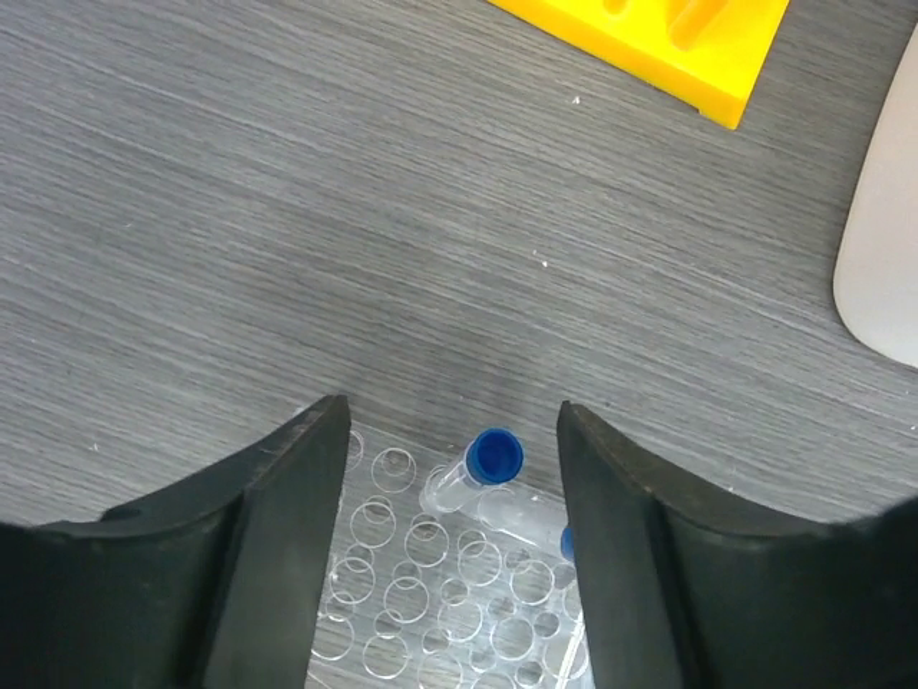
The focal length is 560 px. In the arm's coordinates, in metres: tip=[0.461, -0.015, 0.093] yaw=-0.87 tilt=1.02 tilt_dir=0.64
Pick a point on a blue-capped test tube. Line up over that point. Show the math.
Blue-capped test tube: at (492, 458)
Going straight down, the gripper lands at: (433, 414)
Gap right in the image ≈ 0.010 m
Gap up in the image ≈ -0.012 m
Image right, in the arm's axes = (cos(yaw), sin(yaw)) = (cos(-0.87), sin(-0.87)) = (0.645, -0.764)
Image up, in the arm's axes = (-sin(yaw), cos(yaw)) = (0.764, 0.645)
Move = gap right · image right + gap up · image up = 0.010 · (0.645, -0.764) + (-0.012) · (0.764, 0.645) = (-0.003, -0.015) m
Target = tip + move = (0.461, -0.015) + (-0.003, -0.015) = (0.458, -0.030) m
Distance to move = √((-0.003)² + (-0.015)²) = 0.015 m
Lined up already (within 0.02 m)? 0.015 < 0.02, so yes
